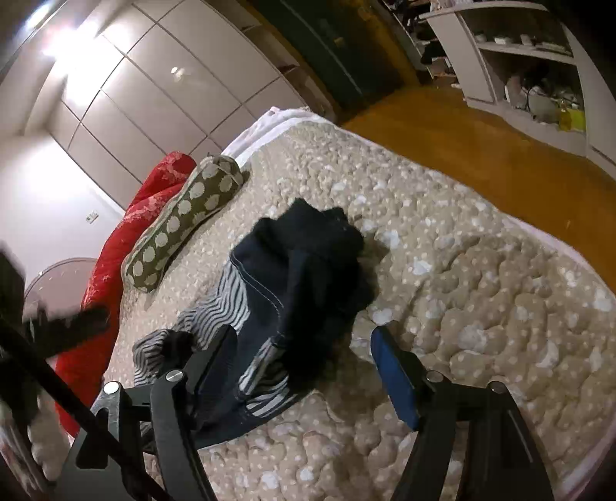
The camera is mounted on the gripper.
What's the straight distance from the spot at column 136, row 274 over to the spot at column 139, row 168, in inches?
81.0
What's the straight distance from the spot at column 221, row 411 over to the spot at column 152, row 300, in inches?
19.2
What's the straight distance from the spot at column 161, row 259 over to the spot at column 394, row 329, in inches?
21.8
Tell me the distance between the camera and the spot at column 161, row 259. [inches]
19.9
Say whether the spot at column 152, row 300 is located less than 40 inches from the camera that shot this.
yes
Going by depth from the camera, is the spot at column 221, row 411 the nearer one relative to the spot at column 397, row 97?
yes
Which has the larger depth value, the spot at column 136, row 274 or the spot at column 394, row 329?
spot at column 136, row 274
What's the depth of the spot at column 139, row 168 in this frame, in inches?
71.2
